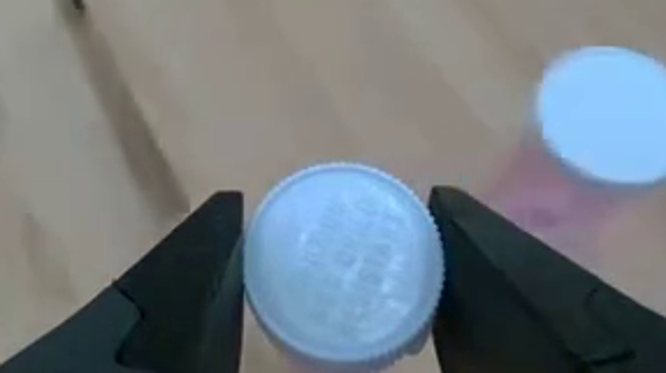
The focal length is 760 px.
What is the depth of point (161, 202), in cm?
34.8
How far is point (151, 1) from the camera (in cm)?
22.0
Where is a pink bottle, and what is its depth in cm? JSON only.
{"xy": [613, 130], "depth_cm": 12.4}
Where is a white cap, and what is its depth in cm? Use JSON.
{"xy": [342, 235], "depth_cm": 9.7}
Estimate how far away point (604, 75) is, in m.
0.13
